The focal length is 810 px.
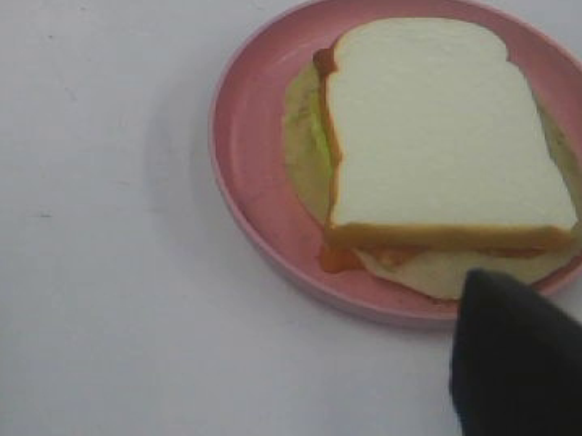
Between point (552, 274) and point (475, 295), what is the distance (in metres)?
0.27

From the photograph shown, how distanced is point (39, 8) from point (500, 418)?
44.5 centimetres

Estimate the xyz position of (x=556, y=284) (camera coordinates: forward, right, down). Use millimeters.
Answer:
(363, 112, 27)

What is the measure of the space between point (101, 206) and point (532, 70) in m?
0.24

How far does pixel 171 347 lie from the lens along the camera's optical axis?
0.37 meters

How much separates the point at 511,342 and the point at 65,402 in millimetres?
280

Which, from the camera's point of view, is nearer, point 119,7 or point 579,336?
point 579,336

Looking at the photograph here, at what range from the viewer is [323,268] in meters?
0.38

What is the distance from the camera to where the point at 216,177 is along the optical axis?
0.38m

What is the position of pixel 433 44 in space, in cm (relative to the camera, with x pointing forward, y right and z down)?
(41.0, 7.2, -8.8)

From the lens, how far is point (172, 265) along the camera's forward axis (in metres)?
0.39

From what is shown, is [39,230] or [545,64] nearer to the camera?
[39,230]

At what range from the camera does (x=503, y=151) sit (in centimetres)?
37.5

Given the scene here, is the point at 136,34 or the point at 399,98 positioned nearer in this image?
the point at 399,98

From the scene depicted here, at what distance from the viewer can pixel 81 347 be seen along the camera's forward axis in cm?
36.4

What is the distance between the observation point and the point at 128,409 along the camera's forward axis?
350 mm

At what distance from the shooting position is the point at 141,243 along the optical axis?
15.57 inches

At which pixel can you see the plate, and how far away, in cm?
(253, 145), 42.0 cm
